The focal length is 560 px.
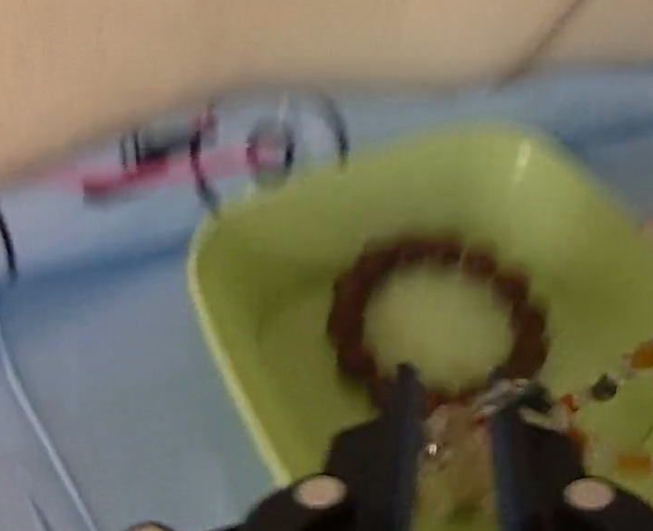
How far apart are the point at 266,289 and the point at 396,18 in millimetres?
140

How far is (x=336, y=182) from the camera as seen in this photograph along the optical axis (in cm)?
22.4

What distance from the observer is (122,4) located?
19.3cm

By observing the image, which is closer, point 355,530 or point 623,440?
point 355,530

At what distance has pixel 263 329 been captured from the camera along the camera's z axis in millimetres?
231

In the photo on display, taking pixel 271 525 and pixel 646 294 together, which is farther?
pixel 646 294

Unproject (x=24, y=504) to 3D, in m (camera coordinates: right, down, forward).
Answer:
(-0.121, 0.088, 0.180)

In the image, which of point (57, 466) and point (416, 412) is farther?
point (57, 466)

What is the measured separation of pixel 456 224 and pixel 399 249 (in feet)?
0.110

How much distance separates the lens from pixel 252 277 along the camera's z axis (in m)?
0.221

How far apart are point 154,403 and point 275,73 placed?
0.499 feet

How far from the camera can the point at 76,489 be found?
0.186m

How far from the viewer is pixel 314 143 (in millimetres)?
243

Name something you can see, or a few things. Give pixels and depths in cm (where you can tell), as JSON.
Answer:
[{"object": "blue cartoon-print cloth", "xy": [96, 408], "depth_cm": 20.6}, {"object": "mixed-bead necklace", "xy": [613, 385]}, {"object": "green tray", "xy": [232, 316]}, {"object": "brown bead bracelet", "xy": [437, 316]}]

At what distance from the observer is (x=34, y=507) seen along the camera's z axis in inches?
7.08

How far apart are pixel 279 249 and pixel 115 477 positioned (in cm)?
11.1

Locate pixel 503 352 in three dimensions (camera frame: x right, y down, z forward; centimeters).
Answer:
(7.4, 3.7, 22.9)

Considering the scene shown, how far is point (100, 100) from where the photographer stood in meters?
0.221
